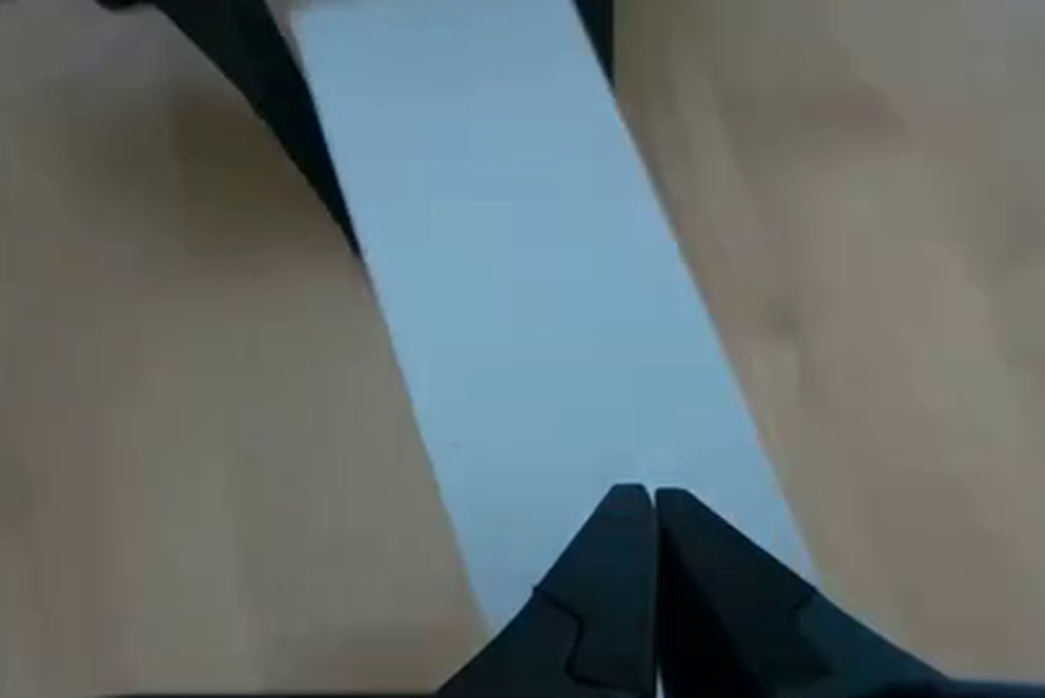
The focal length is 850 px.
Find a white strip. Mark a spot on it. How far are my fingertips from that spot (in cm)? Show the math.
Where the fingertips would meet: at (639, 521), depth ≈ 10.9 cm
White strip: at (557, 346), depth ≈ 15.1 cm
Ahead = object depth − fingertip depth = 15.1 − 10.9 = 4.2 cm
Right of the fingertips ≈ -1.1 cm
Down from the fingertips ≈ -2.4 cm
Total distance = √(ahead² + right² + down²) = √(4.2² + (-1.1)² + (-2.4)²) = 5.0 cm
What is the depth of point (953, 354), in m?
0.197
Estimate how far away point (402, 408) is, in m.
0.192
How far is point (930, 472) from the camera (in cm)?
18.8
